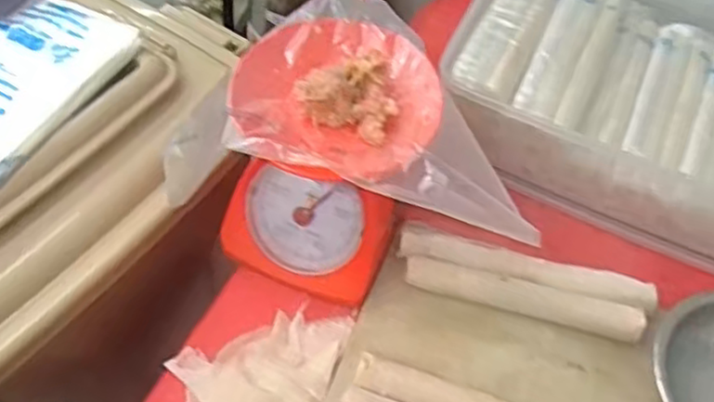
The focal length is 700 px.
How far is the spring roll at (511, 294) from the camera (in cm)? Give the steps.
Edge pixels: (406, 268), (644, 329)
Real size ≈ 20.8 cm
Size in the image = √((644 − 406)² + (329 − 268)²) = 246 px
Distance = focal length × real size / size in the image = 700 × 20.8 / 246 = 59.2 cm
